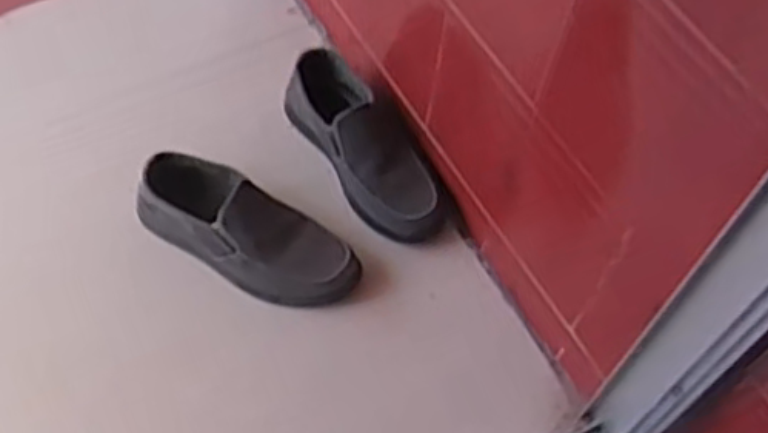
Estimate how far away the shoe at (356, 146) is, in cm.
109.8
